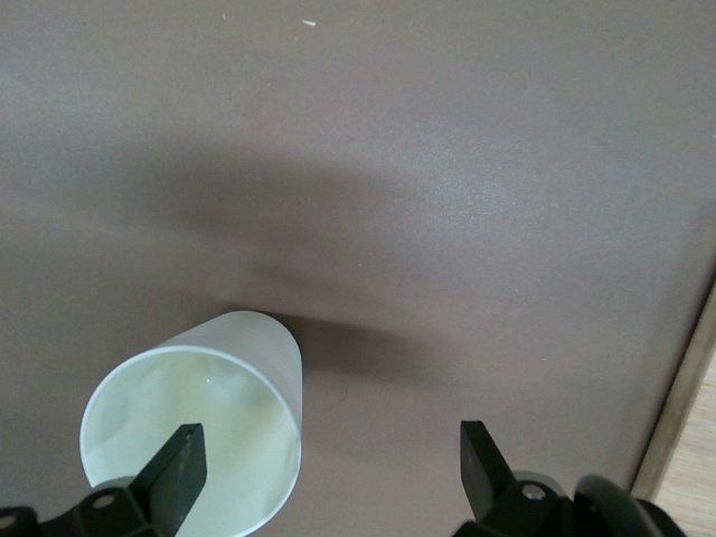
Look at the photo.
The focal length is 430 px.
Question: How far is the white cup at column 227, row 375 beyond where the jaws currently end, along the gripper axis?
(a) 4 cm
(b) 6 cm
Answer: b

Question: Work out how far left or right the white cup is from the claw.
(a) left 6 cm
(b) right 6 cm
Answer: a

